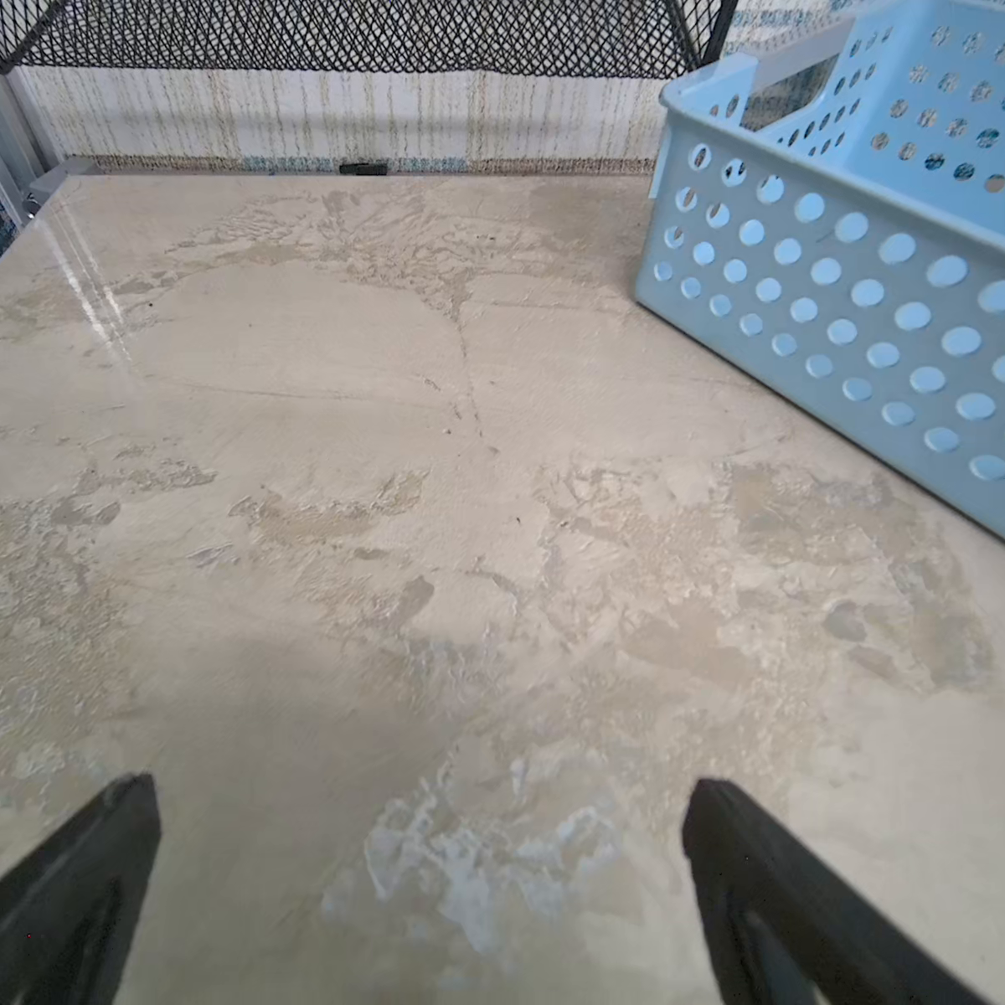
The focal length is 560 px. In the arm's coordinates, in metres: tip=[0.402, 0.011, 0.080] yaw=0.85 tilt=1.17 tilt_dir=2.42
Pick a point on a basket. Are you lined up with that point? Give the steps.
Basket: pixel (969, 253)
Where the gripper would land, going straight down: (432, 869)
Offset right in the picture ~ 0.161 m
Offset up in the picture ~ 0.133 m
Picture right, in the arm's axes = (cos(yaw), sin(yaw)) = (cos(0.85), sin(0.85)) = (0.660, 0.751)
Picture up, in the arm's axes = (-sin(yaw), cos(yaw)) = (-0.751, 0.660)
Move = offset right * picture right + offset up * picture up = 0.161 * (0.660, 0.751) + 0.133 * (-0.751, 0.660) = (0.006, 0.209) m
Target = tip + move = (0.402, 0.011) + (0.006, 0.209) = (0.408, 0.220) m
Length of the move = sqrt(0.006**2 + 0.209**2) = 0.209 m
Lined up (within 0.02 m)? 0.209 >= 0.02, so no
